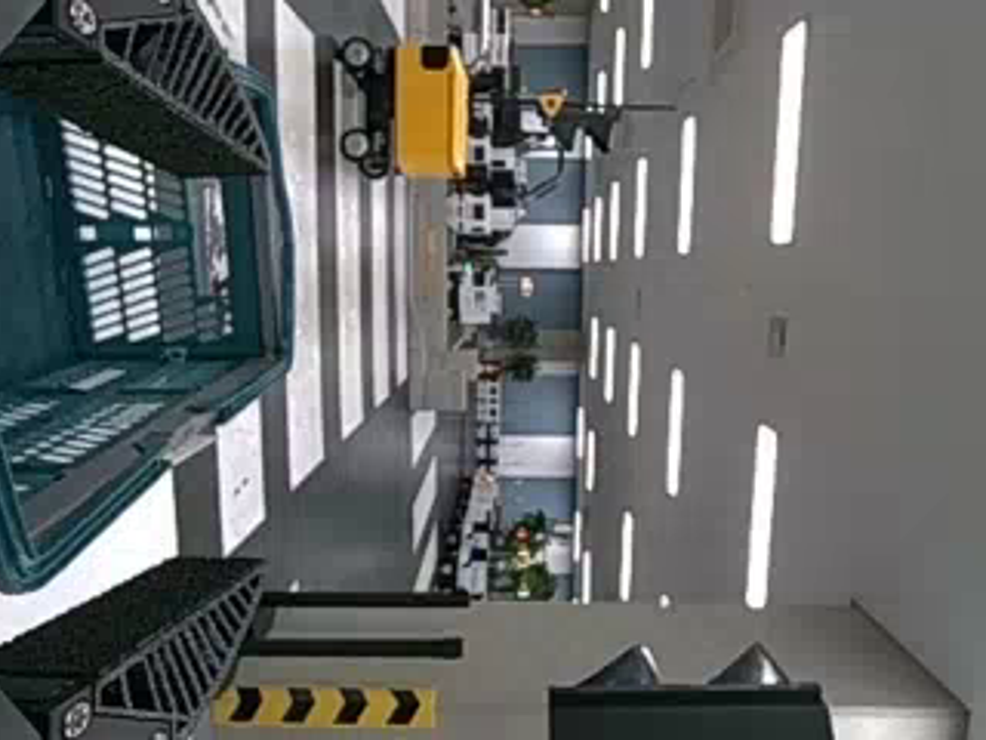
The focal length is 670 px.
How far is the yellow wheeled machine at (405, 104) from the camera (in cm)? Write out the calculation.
Actual size ≈ 71.9 cm
Endpoints: (405, 47), (405, 174)
Size in the image = 174 − 47 = 127 px
Depth = focal length × actual size ÷ size in the image = 670 × 71.9 ÷ 127 = 379.3 cm
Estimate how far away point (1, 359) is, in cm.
41.4
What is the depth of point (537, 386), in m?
13.060
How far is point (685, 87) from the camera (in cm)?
644.3
